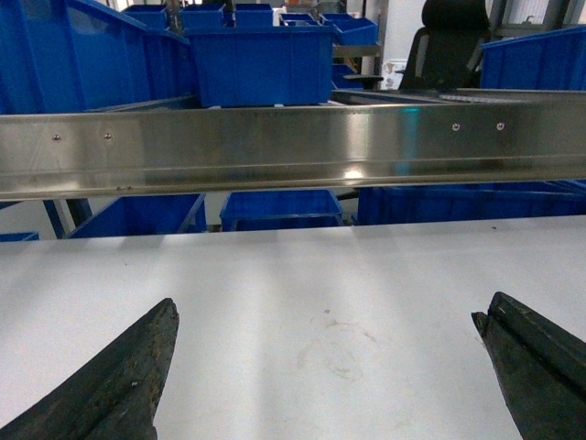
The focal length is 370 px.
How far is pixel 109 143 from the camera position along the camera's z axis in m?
0.427

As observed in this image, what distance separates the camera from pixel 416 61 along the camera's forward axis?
180.2 cm

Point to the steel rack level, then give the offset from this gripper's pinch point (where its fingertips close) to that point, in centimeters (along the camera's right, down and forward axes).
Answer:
(275, 148), offset (-4.0, -12.1, 34.5)

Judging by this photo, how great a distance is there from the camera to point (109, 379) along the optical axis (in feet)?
0.229

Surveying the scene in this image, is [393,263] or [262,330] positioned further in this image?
[393,263]

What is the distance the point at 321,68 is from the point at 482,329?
0.863m

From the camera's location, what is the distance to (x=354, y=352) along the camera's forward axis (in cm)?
34.8

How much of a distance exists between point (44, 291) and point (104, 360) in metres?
0.439

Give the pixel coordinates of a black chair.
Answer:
(450, 46)

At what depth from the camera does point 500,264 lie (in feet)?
1.536

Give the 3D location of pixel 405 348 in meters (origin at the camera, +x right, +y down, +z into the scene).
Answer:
(0.098, 0.112, 0.351)

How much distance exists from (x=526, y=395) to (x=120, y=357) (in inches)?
3.58

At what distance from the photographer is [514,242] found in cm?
51.0

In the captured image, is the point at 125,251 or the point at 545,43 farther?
the point at 545,43

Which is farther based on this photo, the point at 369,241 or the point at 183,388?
the point at 369,241

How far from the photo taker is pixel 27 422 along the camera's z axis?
6.1 cm

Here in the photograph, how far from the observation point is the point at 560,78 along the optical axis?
3.097ft

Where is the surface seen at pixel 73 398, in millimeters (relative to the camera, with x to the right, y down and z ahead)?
(-40, 30, 66)

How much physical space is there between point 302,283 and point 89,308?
0.236 meters
